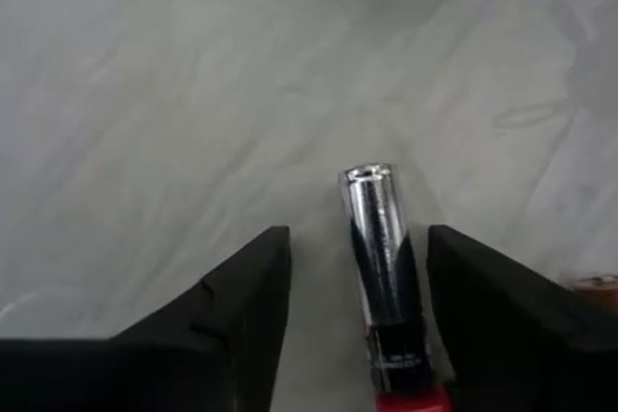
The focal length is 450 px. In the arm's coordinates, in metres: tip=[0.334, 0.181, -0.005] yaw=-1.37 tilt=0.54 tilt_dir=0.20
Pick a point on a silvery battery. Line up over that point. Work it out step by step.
Silvery battery: pixel (377, 254)
Spot straight below the gripper: (353, 245)
Offset right in the image ≈ 0.003 m
Offset up in the image ≈ -0.003 m
Image right, in the arm's axes = (cos(yaw), sin(yaw)) = (cos(-1.37), sin(-1.37)) = (0.199, -0.980)
Image up, in the arm's axes = (-sin(yaw), cos(yaw)) = (0.980, 0.199)
Move = offset right * image right + offset up * image up = 0.003 * (0.199, -0.980) + (-0.003) * (0.980, 0.199) = (-0.002, -0.004) m
Target = tip + move = (0.334, 0.181) + (-0.002, -0.004) = (0.332, 0.177) m
Length of the move = sqrt((-0.002)^2 + (-0.004)^2) = 0.004 m
Lined up to begin with (within 0.02 m)? 0.004 < 0.02, so yes
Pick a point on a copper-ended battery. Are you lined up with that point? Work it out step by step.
Copper-ended battery: pixel (606, 291)
Spot straight below the gripper: (353, 245)
Offset right in the image ≈ 0.051 m
Offset up in the image ≈ -0.010 m
Image right, in the arm's axes = (cos(yaw), sin(yaw)) = (cos(-1.37), sin(-1.37)) = (0.199, -0.980)
Image up, in the arm's axes = (-sin(yaw), cos(yaw)) = (0.980, 0.199)
Move = offset right * image right + offset up * image up = 0.051 * (0.199, -0.980) + (-0.010) * (0.980, 0.199) = (0.000, -0.052) m
Target = tip + move = (0.334, 0.181) + (0.000, -0.052) = (0.334, 0.129) m
Length of the move = sqrt(0.000^2 + (-0.052)^2) = 0.052 m
Lined up (within 0.02 m)? 0.052 >= 0.02, so no
